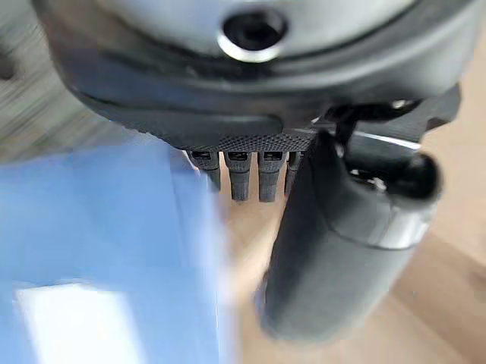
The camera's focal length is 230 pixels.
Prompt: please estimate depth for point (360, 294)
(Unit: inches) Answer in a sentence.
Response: The z-distance from the camera to point (360, 294) is 2.5 inches.

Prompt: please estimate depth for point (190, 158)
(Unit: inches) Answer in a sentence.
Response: The z-distance from the camera to point (190, 158) is 4.7 inches.

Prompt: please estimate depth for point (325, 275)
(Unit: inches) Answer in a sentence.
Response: The z-distance from the camera to point (325, 275) is 2.5 inches.

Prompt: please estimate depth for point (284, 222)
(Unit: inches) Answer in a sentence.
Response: The z-distance from the camera to point (284, 222) is 2.7 inches.

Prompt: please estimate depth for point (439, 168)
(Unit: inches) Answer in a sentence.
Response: The z-distance from the camera to point (439, 168) is 2.1 inches.

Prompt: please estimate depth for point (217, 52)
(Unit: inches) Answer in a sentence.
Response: The z-distance from the camera to point (217, 52) is 1.8 inches.

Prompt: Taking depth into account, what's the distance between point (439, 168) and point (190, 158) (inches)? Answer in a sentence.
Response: The estimated distance from point (190, 158) to point (439, 168) is 4.0 inches.

